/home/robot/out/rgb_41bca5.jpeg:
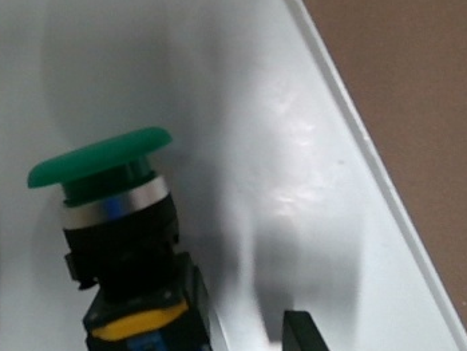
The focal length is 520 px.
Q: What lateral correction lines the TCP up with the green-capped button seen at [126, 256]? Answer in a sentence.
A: The side offset from the fingertips to the green-capped button seen at [126, 256] works out to 0.2cm to the left.
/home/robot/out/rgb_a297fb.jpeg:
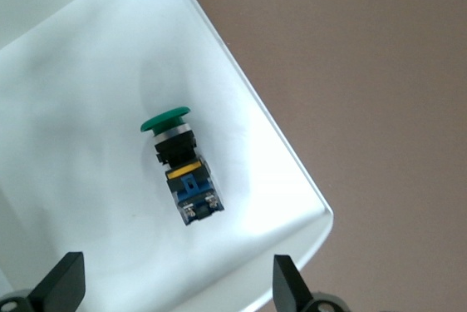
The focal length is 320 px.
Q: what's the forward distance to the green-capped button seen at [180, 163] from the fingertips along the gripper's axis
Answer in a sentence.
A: Along where the gripper points, the separation between its tips and the green-capped button seen at [180, 163] is 6.7cm.
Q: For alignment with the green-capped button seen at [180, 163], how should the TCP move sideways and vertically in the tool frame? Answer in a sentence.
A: The planar move that aligns the end effector with the green-capped button seen at [180, 163] is 0.4cm to the left and 4.0cm up.
